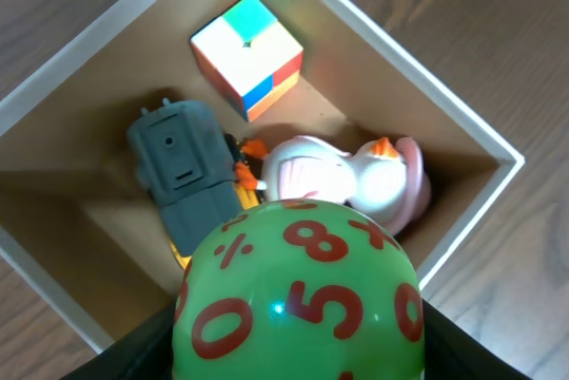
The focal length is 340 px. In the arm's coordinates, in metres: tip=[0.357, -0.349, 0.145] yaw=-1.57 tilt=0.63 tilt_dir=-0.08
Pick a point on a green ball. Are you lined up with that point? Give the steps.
Green ball: pixel (296, 296)
Going straight down, the gripper lands at: (290, 312)
Offset right in the picture ~ -0.001 m
Offset up in the picture ~ 0.008 m
Picture right, in the arm's axes = (cos(yaw), sin(yaw)) = (cos(-1.57), sin(-1.57)) = (0.001, -1.000)
Picture up, in the arm's axes = (-sin(yaw), cos(yaw)) = (1.000, 0.001)
Move = offset right * picture right + offset up * picture up = -0.001 * (0.001, -1.000) + 0.008 * (1.000, 0.001) = (0.008, 0.001) m
Target = tip + move = (0.357, -0.349) + (0.008, 0.001) = (0.365, -0.348) m
Length of the move = sqrt(0.008**2 + 0.001**2) = 0.008 m
Lined up (within 0.02 m)? 0.008 < 0.02, so yes
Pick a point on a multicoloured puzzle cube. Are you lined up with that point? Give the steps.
Multicoloured puzzle cube: pixel (247, 55)
Going straight down, the gripper lands at: (290, 312)
Offset right in the picture ~ -0.023 m
Offset up in the picture ~ 0.131 m
Picture right, in the arm's axes = (cos(yaw), sin(yaw)) = (cos(-1.57), sin(-1.57)) = (0.001, -1.000)
Picture up, in the arm's axes = (-sin(yaw), cos(yaw)) = (1.000, 0.001)
Move = offset right * picture right + offset up * picture up = -0.023 * (0.001, -1.000) + 0.131 * (1.000, 0.001) = (0.131, 0.023) m
Target = tip + move = (0.357, -0.349) + (0.131, 0.023) = (0.488, -0.326) m
Length of the move = sqrt(0.131**2 + 0.023**2) = 0.133 m
Lined up (within 0.02 m)? 0.133 >= 0.02, so no
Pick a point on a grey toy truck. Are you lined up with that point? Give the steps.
Grey toy truck: pixel (180, 170)
Going straight down, the gripper lands at: (290, 312)
Offset right in the picture ~ -0.053 m
Offset up in the picture ~ 0.056 m
Picture right, in the arm's axes = (cos(yaw), sin(yaw)) = (cos(-1.57), sin(-1.57)) = (0.001, -1.000)
Picture up, in the arm's axes = (-sin(yaw), cos(yaw)) = (1.000, 0.001)
Move = offset right * picture right + offset up * picture up = -0.053 * (0.001, -1.000) + 0.056 * (1.000, 0.001) = (0.056, 0.053) m
Target = tip + move = (0.357, -0.349) + (0.056, 0.053) = (0.413, -0.296) m
Length of the move = sqrt(0.056**2 + 0.053**2) = 0.077 m
Lined up (within 0.02 m)? 0.077 >= 0.02, so no
